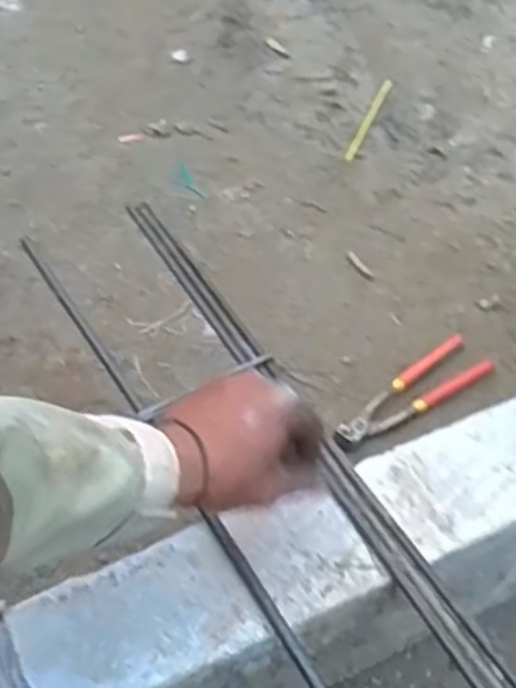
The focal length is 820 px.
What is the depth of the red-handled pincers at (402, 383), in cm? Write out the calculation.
Opposite edges: (341, 448), (488, 360)
Physical size ≈ 19.5 cm
Apparent size = sqrt((488 - 341)^2 + (448 - 360)^2) = 171 px
Distance from the camera = focal length * physical size / apparent size = 820 * 19.5 / 171 = 93.5 cm
